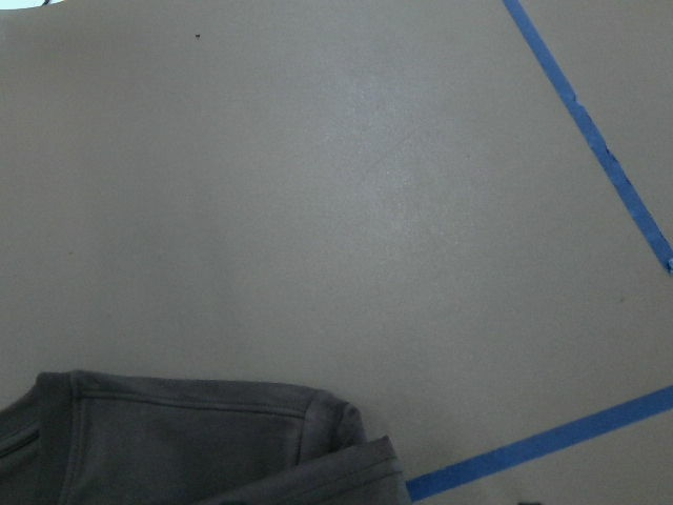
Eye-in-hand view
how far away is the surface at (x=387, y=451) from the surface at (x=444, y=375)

Looks like 4.9 centimetres.

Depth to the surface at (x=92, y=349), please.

Approximately 27.8 centimetres.

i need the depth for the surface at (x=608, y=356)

25.2 centimetres from the camera.

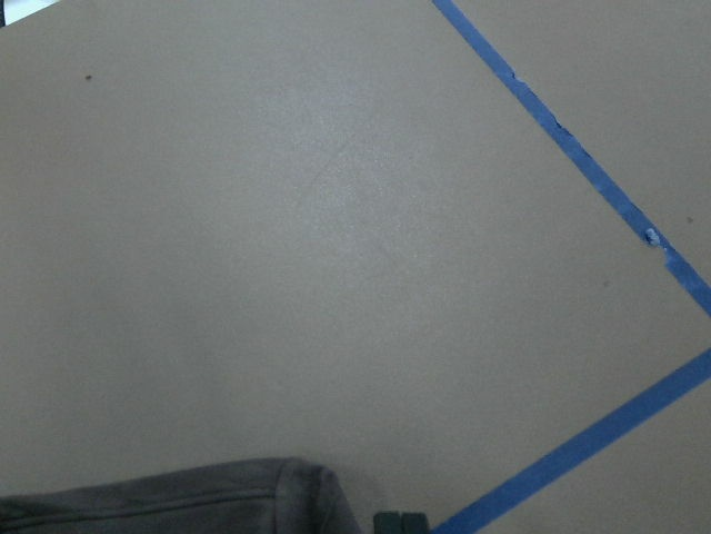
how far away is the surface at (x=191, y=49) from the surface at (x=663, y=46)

Looks like 28.3 centimetres.

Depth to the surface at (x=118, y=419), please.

Approximately 24.4 centimetres.

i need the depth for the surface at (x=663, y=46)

29.3 centimetres from the camera.

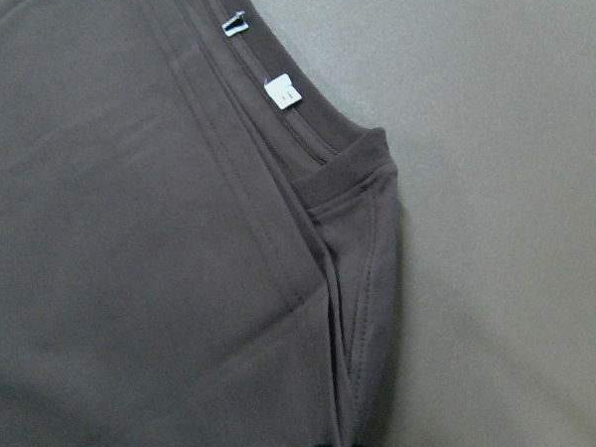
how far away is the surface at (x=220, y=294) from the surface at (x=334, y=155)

Looks like 8.3 centimetres.

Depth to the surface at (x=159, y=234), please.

Approximately 22.1 centimetres.

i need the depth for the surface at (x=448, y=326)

18.4 centimetres from the camera.

